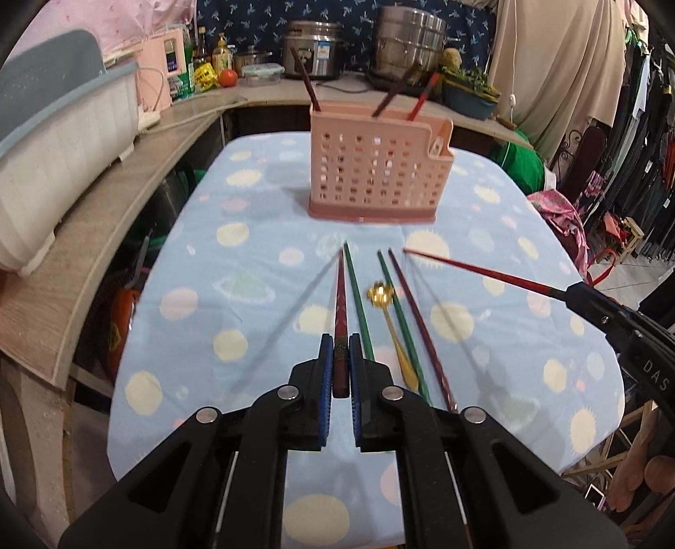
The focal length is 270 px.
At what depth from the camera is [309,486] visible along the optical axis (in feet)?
0.54

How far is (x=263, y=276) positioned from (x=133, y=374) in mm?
185

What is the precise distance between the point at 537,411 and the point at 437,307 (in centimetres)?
17.5

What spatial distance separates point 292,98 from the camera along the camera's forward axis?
0.64 metres

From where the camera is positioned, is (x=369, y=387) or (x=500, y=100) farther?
(x=500, y=100)

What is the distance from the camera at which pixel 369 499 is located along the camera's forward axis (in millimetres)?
158

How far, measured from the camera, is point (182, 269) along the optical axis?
0.937 feet

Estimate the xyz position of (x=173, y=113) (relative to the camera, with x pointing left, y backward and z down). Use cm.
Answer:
(42.0, -49.1, -40.7)

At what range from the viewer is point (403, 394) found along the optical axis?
73mm

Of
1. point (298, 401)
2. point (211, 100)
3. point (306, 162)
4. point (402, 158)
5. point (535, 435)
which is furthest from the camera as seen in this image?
point (211, 100)

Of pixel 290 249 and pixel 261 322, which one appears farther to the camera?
pixel 290 249

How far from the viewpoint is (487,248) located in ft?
1.13

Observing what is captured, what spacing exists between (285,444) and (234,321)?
8.28 inches

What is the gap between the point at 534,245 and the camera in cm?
36.7

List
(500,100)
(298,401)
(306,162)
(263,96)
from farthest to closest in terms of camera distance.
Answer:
(500,100) > (263,96) > (306,162) > (298,401)

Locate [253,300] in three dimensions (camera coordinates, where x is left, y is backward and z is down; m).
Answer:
(0.088, -0.269, 0.028)

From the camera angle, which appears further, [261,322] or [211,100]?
[211,100]

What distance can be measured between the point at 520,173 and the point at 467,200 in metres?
0.80

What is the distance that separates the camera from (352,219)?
0.35 metres

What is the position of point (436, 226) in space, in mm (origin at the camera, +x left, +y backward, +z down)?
(-144, -364, -69)

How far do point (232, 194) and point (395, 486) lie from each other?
1.404ft

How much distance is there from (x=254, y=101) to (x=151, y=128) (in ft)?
1.02

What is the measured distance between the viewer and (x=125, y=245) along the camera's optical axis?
20.25 inches
